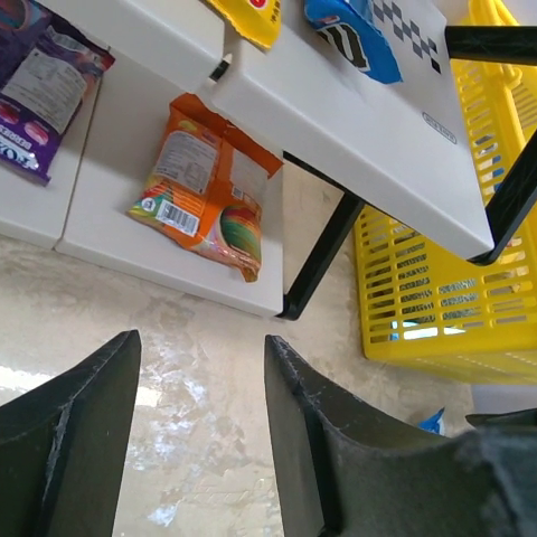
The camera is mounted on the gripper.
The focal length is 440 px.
What horizontal direction, left or right, takes the orange candy bag at pixel (207, 185) to the yellow basket at pixel (443, 316) in this picture?
right
Does the gripper overshoot the orange candy bag at pixel (207, 185) with its fingertips when it advances 4 in in its pointing direction? True or false?
false
So to get the small blue candy bag at pixel (341, 21) to the orange candy bag at pixel (207, 185), are we moving it closer to the camera or farther from the camera?
farther
Is the small blue candy bag at pixel (341, 21) located left or right of the gripper in the camera view?
right
Does pushing the gripper 4 in ahead make its fingertips overshoot the yellow basket at pixel (443, 316)? True or false?
false
